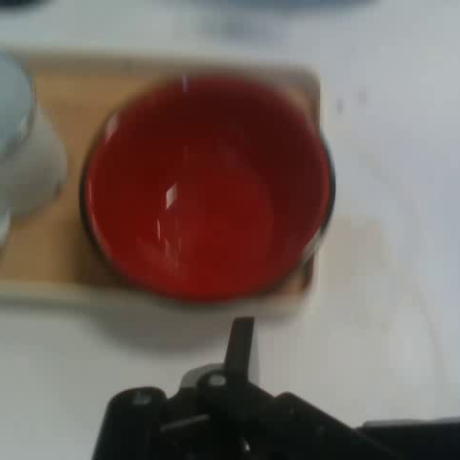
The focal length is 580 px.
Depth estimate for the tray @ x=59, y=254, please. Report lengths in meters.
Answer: 0.389 meters
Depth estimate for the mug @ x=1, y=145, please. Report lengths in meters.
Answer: 0.324 meters
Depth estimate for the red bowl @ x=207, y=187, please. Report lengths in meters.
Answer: 0.392 meters
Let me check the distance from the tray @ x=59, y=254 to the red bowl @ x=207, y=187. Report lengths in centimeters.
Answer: 10.8 centimeters
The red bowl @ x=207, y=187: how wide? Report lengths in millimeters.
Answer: 149 millimeters
